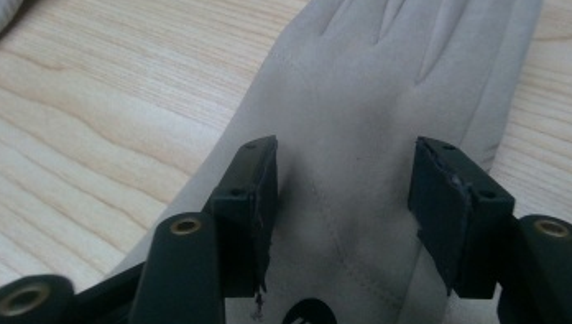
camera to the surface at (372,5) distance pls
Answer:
138 mm.
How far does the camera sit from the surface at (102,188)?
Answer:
125 mm.
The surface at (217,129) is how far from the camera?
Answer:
131 mm.
